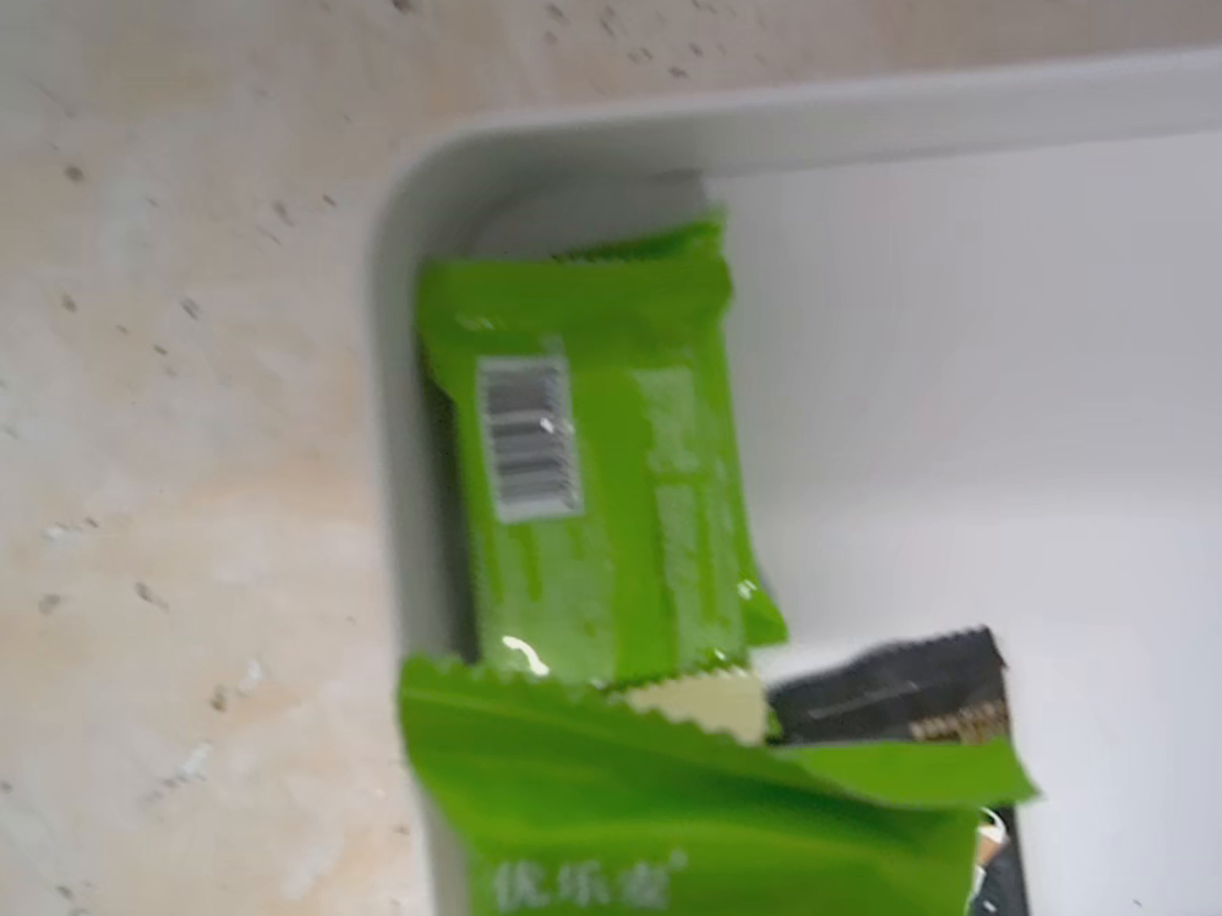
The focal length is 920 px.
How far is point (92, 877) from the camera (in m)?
0.190
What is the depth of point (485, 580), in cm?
14.9
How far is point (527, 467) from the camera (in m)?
0.147
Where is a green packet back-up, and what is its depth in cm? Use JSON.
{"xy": [582, 374], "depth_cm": 14.8}
